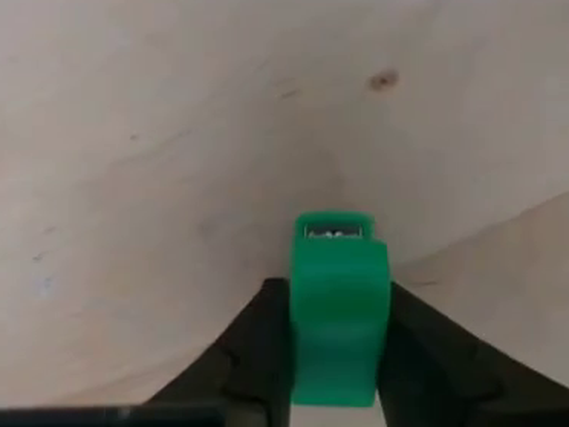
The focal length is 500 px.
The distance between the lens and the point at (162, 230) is 0.104 metres.
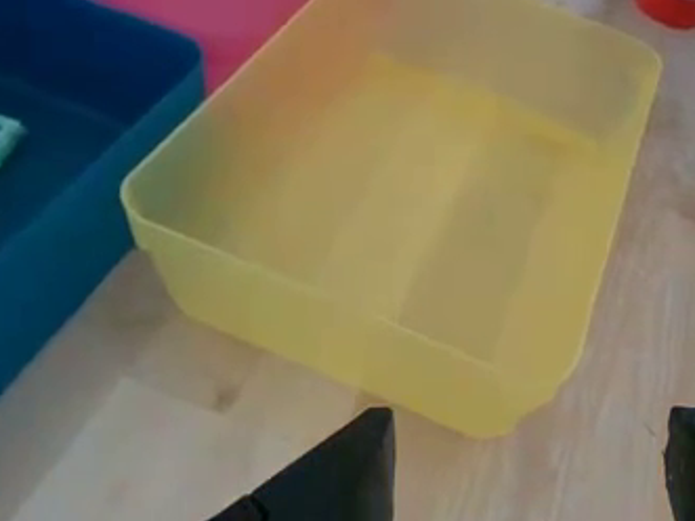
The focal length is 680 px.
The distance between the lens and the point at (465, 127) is 0.416 metres.
